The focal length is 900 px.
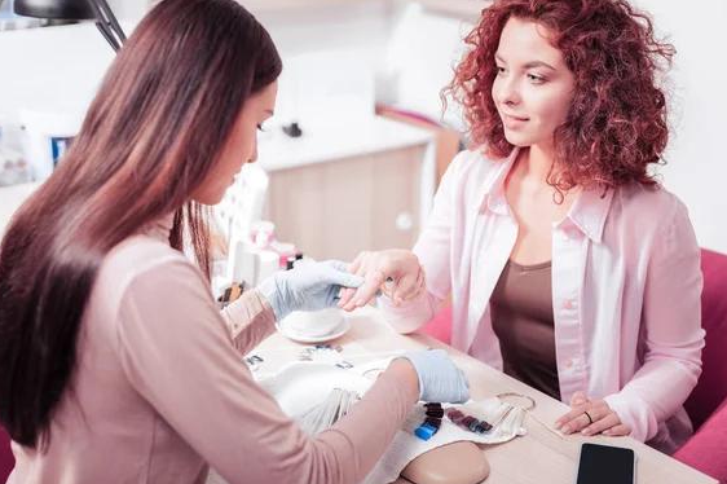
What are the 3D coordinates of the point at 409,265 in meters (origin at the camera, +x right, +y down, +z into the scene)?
(0.08, 0.04, 1.55)

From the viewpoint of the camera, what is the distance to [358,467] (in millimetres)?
1046

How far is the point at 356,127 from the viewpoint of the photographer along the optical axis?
3.33 m

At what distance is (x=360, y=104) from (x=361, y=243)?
0.59 meters

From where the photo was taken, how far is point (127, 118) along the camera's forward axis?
3.04 ft

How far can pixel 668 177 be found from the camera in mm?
2704

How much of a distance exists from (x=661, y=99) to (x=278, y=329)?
30.5 inches

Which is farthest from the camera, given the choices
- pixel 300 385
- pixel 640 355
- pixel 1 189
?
pixel 1 189

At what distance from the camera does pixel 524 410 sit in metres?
1.31

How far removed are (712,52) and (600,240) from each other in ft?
4.00

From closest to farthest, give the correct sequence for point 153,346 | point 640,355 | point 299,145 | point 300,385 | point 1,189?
1. point 153,346
2. point 300,385
3. point 640,355
4. point 1,189
5. point 299,145

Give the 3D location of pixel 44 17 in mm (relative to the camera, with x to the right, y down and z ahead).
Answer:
(-738, -519, 2075)

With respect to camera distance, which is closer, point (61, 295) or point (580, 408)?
point (61, 295)

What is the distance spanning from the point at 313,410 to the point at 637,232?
67cm

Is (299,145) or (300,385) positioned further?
(299,145)

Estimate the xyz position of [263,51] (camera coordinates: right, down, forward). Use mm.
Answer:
(-110, -210, 988)

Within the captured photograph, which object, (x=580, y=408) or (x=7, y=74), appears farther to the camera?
(x=7, y=74)

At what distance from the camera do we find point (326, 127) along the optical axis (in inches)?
131

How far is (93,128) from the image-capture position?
949 mm

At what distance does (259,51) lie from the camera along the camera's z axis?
3.22 feet

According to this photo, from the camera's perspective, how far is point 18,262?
947 mm

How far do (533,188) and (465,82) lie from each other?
26 cm

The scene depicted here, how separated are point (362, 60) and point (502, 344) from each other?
1915 millimetres
